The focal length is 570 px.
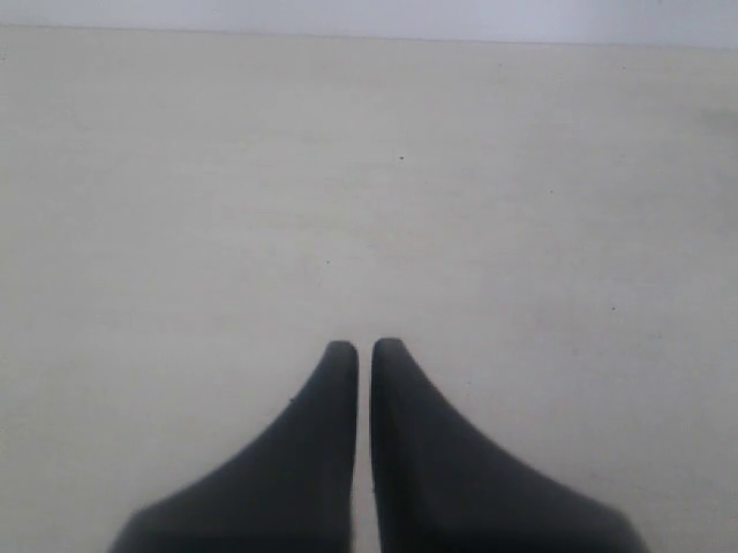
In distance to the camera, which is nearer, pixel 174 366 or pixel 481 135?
pixel 174 366

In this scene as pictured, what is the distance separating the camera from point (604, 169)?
0.43 meters

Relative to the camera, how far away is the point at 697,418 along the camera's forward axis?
271mm

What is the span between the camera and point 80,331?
30.6 cm

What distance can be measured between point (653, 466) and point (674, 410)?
0.113 feet

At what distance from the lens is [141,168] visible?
417 millimetres

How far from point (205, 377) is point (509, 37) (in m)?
0.49

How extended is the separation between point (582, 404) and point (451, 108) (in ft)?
0.96

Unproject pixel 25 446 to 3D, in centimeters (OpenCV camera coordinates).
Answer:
(-15.3, 8.8, 25.7)

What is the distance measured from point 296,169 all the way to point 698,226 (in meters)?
0.28

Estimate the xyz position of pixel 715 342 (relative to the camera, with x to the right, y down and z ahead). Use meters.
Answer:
(0.185, 0.049, 0.305)

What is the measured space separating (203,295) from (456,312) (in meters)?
0.14

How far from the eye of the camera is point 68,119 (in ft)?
1.54

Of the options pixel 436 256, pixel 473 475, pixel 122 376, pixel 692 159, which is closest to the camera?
pixel 473 475

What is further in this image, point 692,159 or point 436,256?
point 692,159

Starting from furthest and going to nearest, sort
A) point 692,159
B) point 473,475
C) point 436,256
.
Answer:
1. point 692,159
2. point 436,256
3. point 473,475

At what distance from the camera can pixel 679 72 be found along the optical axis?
55.8cm

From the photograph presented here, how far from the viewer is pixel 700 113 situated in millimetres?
496

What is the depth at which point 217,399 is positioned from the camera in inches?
10.80

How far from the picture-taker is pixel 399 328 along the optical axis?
1.011 feet

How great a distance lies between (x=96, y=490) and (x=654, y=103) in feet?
1.68

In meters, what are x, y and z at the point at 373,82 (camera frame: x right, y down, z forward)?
(0.006, -0.156, 0.525)

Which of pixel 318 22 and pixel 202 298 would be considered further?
pixel 318 22
